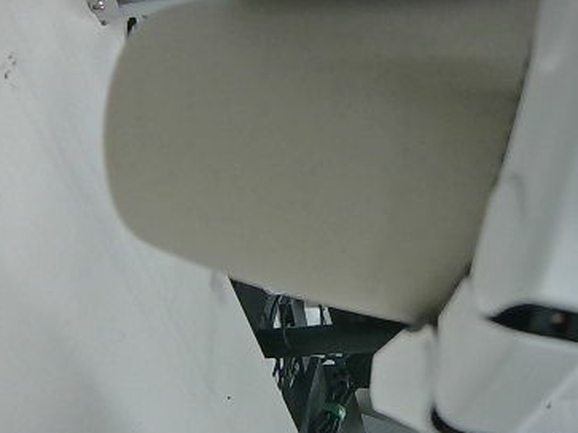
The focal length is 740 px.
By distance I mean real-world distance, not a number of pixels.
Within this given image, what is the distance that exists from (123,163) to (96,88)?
43.5 cm

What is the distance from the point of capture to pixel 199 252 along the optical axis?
0.429ft

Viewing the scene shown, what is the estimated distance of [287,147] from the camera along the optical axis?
117 mm

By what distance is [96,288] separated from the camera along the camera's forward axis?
1.775 ft

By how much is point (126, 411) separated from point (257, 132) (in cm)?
49.7

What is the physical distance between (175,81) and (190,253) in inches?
1.19

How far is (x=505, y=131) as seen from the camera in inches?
4.09

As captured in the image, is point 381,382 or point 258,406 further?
point 258,406

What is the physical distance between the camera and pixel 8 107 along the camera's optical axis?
45.6 centimetres

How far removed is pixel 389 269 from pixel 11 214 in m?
0.39

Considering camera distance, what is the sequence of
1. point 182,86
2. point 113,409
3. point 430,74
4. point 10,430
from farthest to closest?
point 113,409, point 10,430, point 182,86, point 430,74

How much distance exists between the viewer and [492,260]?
0.271 feet

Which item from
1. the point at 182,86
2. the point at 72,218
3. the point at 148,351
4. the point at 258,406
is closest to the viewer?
the point at 182,86

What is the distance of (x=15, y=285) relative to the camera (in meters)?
0.46

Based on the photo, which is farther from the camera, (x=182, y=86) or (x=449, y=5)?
(x=182, y=86)

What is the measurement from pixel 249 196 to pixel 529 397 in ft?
0.18

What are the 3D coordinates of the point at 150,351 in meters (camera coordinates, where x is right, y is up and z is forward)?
(-0.110, -0.107, 0.616)

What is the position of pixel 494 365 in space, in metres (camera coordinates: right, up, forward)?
(0.024, -0.018, 0.087)

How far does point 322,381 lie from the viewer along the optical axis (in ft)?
3.78

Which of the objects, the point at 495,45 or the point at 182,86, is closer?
the point at 495,45

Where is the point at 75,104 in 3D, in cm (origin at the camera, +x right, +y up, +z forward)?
(-14.7, 7.8, 52.3)

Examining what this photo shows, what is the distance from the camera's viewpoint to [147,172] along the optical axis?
133mm
